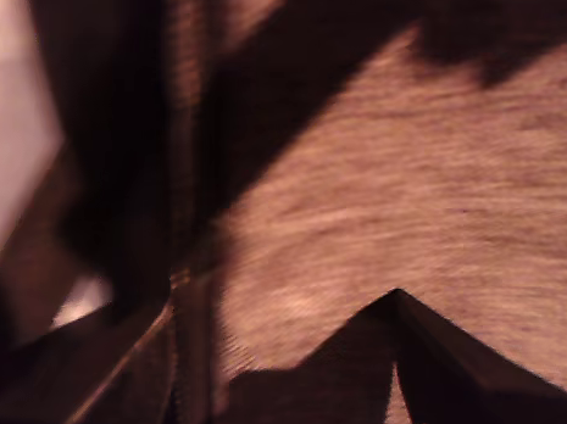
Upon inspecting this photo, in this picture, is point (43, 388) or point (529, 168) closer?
point (43, 388)

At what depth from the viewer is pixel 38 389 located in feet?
0.28

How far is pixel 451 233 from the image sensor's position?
0.420 feet

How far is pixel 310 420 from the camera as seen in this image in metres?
0.14

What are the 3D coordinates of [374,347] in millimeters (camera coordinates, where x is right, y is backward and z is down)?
(22, -134, 32)

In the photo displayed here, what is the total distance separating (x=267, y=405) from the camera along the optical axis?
0.14 metres

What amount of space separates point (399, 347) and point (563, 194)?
5.0 cm

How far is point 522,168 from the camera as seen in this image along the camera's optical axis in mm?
124

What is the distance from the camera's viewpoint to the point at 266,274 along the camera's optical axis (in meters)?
0.13

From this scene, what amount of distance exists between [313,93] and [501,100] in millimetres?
40

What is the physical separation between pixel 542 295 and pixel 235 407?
77 mm

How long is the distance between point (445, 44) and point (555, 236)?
0.05 metres

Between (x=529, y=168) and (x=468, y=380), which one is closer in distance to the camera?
(x=468, y=380)

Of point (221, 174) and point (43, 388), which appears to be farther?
point (221, 174)

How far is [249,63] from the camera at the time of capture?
11.5 centimetres

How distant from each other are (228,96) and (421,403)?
0.244 feet

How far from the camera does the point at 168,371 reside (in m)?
0.12

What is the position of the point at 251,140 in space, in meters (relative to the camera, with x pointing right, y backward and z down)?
(-0.007, -0.120, -0.016)

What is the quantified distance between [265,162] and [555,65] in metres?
0.06

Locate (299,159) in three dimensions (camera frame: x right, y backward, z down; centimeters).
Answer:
(0.4, -12.3, -1.2)

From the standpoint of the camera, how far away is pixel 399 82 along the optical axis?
0.385ft
